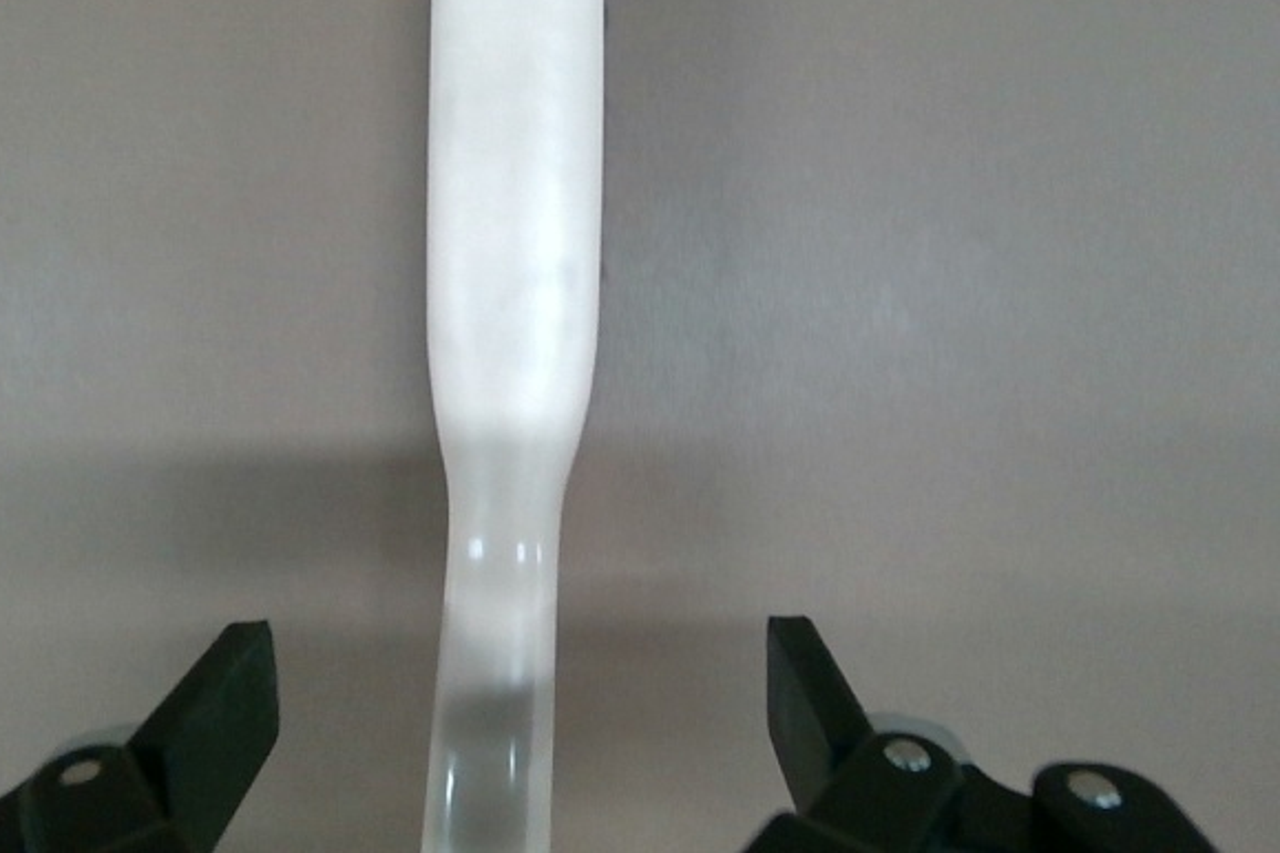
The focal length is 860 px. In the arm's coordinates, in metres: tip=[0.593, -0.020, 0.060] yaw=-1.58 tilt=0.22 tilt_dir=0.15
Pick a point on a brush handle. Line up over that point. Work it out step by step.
Brush handle: pixel (511, 235)
Spot straight below the gripper: (527, 620)
Offset right in the picture ≈ -0.002 m
Offset up in the picture ≈ 0.079 m
Picture right, in the arm's axes = (cos(yaw), sin(yaw)) = (cos(-1.58), sin(-1.58)) = (-0.009, -1.000)
Picture up, in the arm's axes = (-sin(yaw), cos(yaw)) = (1.000, -0.009)
Move = offset right × picture right + offset up × picture up = -0.002 × (-0.009, -1.000) + 0.079 × (1.000, -0.009) = (0.079, 0.001) m
Target = tip + move = (0.593, -0.020) + (0.079, 0.001) = (0.672, -0.019) m
Length of the move = √(0.079² + 0.001²) = 0.079 m
Lined up already (within 0.02 m)? 0.079 ≥ 0.02, so no
